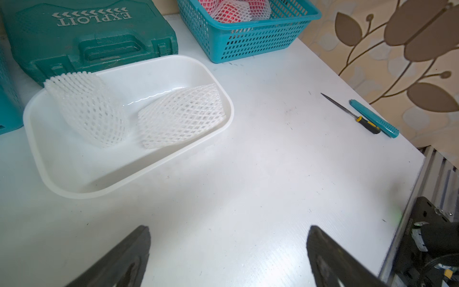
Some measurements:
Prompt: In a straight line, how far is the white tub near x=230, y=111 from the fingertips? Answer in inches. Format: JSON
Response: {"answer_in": 7.5}

